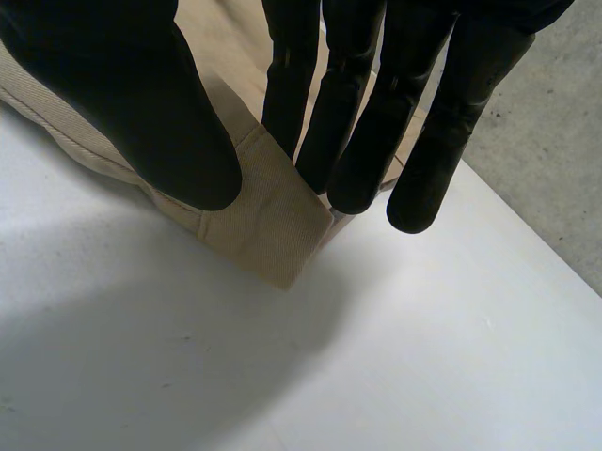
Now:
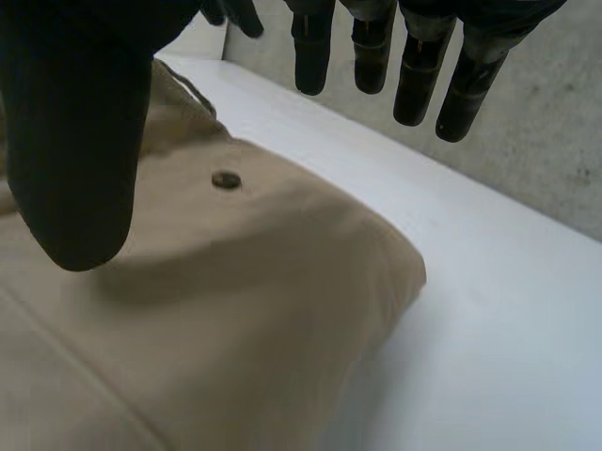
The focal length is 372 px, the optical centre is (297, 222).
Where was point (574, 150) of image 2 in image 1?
[494, 91]
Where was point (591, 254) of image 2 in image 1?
[471, 182]
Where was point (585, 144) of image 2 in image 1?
[505, 87]
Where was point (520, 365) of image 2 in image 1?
hidden
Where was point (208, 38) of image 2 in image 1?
out of view
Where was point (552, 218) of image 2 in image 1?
hidden
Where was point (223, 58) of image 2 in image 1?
out of view
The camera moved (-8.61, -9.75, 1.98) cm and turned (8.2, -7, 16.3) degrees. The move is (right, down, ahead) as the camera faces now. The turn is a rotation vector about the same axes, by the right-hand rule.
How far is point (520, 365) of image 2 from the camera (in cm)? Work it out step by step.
Same point in image 1: hidden, so can't triangulate
Estimated depth ≈ 26.0 cm
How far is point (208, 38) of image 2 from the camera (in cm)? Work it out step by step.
Same point in image 1: out of view, so can't triangulate
Estimated depth ≈ 84.0 cm
